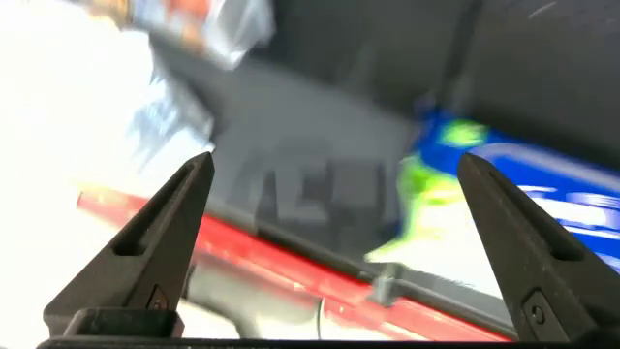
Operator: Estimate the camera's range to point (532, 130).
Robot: 280 millimetres
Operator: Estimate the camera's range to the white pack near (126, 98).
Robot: 157 millimetres
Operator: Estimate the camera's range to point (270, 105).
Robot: 276 millimetres
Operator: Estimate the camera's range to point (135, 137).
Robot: 172 millimetres
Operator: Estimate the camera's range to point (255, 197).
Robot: 249 millimetres
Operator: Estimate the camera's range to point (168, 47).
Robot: 291 millimetres
